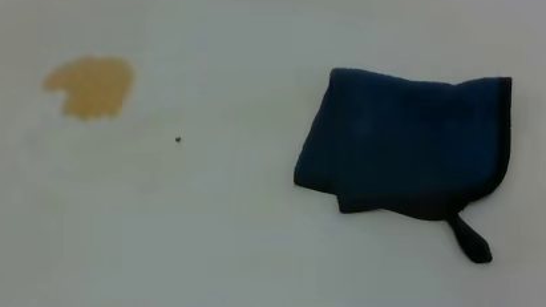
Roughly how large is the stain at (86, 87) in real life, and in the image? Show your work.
True size: about 6.8 cm
Endpoints: (44, 87), (130, 87)
Size in pixels = 130 - 44 = 86 px
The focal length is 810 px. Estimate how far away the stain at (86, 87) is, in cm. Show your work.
Depth = focal length * true size / size in pixels = 810 * 6.8 / 86 = 64.0 cm
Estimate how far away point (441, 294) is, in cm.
49.7
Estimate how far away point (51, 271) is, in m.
0.542
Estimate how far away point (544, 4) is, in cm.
60.5
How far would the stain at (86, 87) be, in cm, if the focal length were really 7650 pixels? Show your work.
Depth = focal length * true size / size in pixels = 7650 * 6.8 / 86 = 604.9 cm
